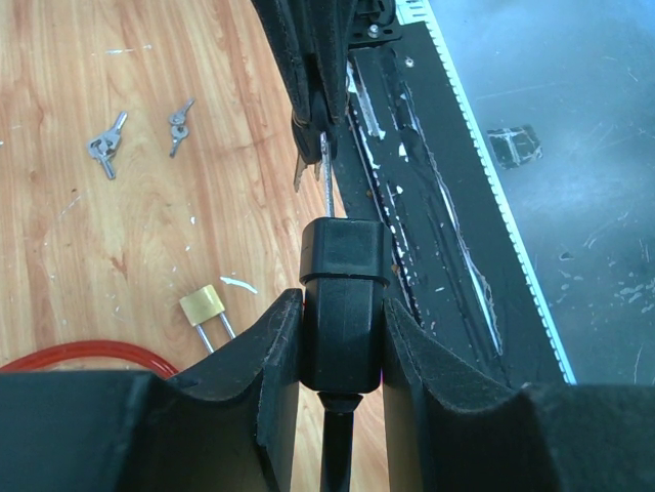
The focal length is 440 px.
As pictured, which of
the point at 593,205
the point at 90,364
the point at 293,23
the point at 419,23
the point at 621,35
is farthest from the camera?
the point at 621,35

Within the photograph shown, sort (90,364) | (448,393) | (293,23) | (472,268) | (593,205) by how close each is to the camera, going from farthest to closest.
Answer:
(593,205) → (472,268) → (90,364) → (293,23) → (448,393)

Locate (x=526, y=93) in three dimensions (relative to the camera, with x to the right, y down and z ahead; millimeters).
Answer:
(226, -172, 490)

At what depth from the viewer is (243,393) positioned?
6.7cm

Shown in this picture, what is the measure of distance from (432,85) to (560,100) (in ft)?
0.508

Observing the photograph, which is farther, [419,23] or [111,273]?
[419,23]

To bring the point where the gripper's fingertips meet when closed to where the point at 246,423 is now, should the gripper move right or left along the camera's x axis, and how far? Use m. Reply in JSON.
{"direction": "left", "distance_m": 0.017}

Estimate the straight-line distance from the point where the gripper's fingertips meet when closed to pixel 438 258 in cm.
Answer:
28.9

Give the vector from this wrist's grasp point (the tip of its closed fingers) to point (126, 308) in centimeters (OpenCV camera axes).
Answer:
(-17.1, 3.1, 22.0)

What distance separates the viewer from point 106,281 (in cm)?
37.4

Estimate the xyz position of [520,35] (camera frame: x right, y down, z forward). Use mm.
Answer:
(230, -250, 515)

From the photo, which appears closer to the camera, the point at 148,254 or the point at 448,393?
the point at 448,393

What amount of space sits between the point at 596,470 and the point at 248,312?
36.5 cm

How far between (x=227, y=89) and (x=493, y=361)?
36.4 centimetres

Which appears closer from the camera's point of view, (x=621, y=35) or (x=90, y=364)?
(x=90, y=364)

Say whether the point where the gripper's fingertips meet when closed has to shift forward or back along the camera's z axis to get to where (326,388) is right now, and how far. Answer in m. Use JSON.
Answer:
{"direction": "back", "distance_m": 0.034}

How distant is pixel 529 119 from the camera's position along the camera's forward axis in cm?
48.0

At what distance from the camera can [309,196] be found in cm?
42.1

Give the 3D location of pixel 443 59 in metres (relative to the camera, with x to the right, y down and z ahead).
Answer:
(0.130, -0.207, 0.488)

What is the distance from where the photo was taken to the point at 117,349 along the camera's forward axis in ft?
1.152

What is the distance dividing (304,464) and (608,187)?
0.421 meters

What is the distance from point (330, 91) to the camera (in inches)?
5.50

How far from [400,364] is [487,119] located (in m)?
0.443

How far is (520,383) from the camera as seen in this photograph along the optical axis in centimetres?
39.1

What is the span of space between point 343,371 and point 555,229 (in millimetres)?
404

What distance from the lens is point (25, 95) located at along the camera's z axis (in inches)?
16.22

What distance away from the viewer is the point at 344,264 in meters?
0.120
